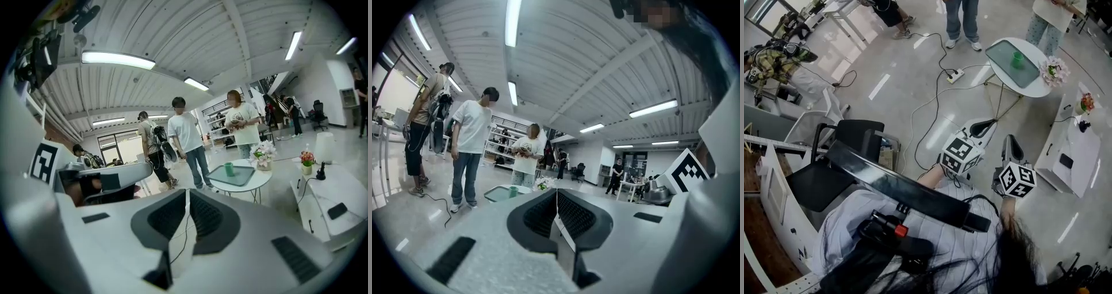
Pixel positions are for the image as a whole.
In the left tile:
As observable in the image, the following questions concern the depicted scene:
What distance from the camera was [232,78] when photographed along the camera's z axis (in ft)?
9.04

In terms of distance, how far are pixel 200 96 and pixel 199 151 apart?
353.8cm

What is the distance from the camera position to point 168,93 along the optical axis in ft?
9.53

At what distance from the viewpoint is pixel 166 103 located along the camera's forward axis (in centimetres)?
359.8

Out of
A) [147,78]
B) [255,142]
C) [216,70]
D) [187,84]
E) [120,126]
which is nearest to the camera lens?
[255,142]

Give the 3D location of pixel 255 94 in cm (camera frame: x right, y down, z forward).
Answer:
(348.6, -257.8, 327.6)

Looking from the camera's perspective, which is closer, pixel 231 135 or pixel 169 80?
pixel 169 80

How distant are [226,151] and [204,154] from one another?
244.8cm

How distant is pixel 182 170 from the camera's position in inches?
115.09

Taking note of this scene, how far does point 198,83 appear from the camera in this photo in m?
2.21

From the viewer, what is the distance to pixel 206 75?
7.823 feet

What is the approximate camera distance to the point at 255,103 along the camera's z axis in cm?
337.5

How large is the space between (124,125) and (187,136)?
4.38 meters

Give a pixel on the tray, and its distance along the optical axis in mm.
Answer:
(237,176), 543 mm

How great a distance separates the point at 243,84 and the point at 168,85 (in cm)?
315.6

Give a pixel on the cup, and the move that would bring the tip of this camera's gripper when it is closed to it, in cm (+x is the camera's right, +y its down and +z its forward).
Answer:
(228, 168), offset (31.3, 10.5, 46.3)

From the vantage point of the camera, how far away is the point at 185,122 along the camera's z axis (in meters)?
1.27

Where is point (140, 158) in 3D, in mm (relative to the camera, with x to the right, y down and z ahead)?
(-1182, 325, 2097)

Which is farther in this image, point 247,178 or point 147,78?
point 147,78
